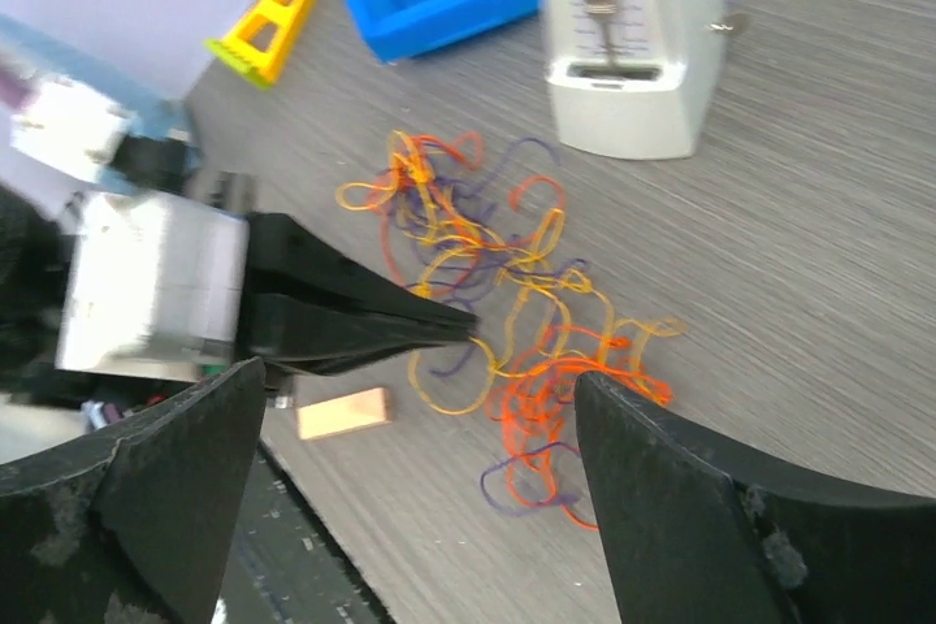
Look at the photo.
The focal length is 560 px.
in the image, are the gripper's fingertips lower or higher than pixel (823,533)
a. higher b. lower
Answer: a
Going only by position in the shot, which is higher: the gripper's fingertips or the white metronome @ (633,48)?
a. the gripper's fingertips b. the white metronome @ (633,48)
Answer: b
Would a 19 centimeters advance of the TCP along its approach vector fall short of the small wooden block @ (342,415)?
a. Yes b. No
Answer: b
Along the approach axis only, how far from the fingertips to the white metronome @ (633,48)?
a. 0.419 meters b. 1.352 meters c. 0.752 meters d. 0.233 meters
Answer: d
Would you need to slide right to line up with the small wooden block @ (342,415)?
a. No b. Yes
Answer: a
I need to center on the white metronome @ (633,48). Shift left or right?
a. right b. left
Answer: a
